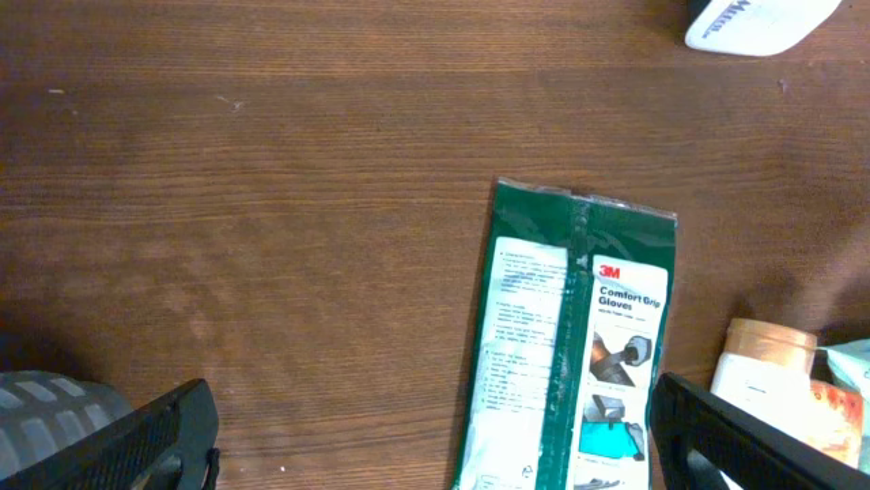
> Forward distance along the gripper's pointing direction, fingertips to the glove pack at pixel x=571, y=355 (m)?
0.168 metres
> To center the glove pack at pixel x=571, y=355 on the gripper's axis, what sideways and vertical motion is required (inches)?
right: 3.7 inches, then down: 5.1 inches
